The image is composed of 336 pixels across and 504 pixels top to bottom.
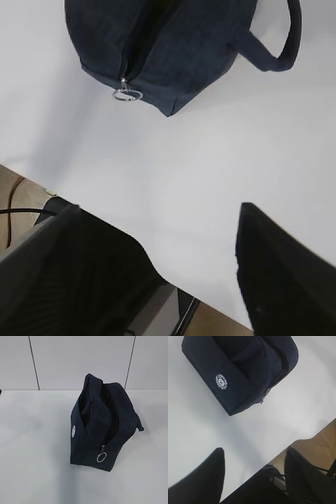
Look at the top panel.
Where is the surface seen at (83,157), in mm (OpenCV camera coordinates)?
(-108, -13, 437)

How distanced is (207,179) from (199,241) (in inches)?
2.92

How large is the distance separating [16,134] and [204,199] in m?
0.26

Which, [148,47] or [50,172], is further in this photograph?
[50,172]

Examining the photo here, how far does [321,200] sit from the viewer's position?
39.2cm

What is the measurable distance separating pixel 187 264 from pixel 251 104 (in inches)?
8.03

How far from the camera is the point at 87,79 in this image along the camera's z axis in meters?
0.44

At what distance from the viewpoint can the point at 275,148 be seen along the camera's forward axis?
0.40 meters

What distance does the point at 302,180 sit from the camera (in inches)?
15.58

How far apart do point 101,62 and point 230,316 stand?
0.31 meters

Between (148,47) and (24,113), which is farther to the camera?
(24,113)

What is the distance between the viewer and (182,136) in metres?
0.42

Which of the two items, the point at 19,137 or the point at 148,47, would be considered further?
the point at 19,137

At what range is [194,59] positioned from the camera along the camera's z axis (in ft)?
0.79

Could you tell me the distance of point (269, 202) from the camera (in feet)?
1.31

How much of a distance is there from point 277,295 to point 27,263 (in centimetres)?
6.1

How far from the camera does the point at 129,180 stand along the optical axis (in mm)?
427

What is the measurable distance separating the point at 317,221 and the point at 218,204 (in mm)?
110

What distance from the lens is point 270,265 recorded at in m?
0.09

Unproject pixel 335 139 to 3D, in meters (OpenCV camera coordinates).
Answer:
(0.188, -0.032, 0.392)

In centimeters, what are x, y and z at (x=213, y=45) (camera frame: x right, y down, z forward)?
(3.2, -8.6, 23.9)
